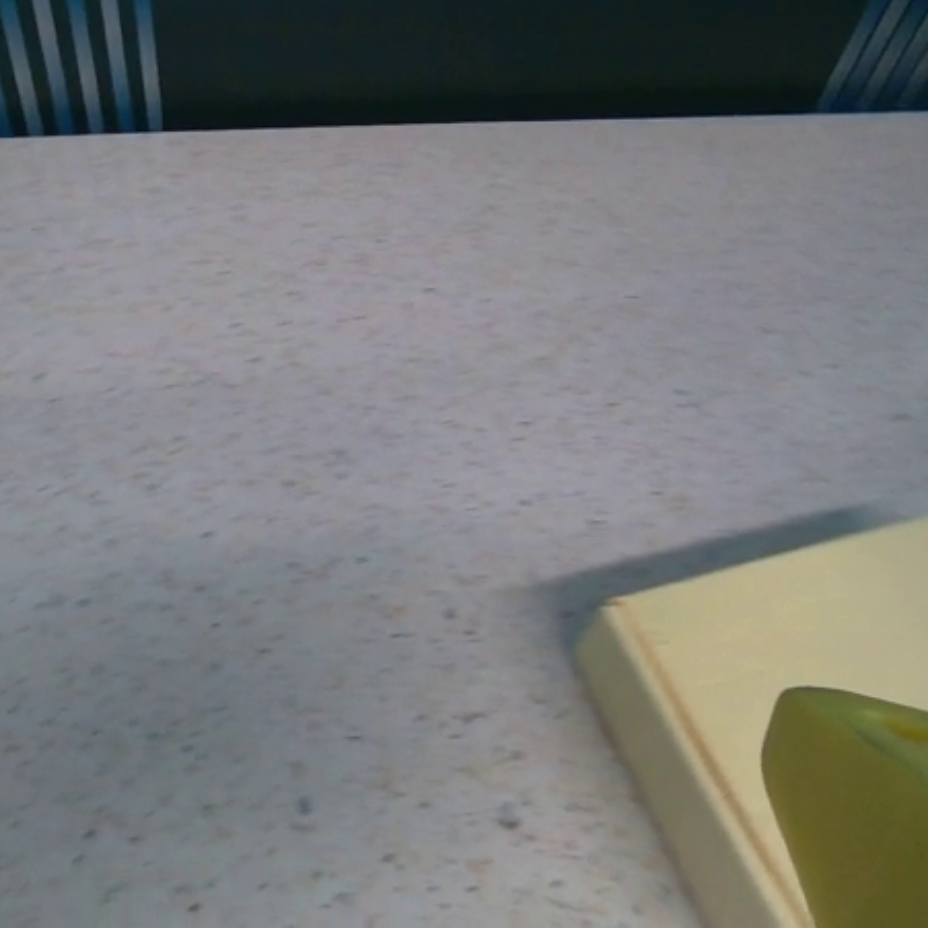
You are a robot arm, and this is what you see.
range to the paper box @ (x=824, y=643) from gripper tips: 21.9 cm
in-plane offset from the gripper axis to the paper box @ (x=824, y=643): right 14.4 cm, down 10.1 cm
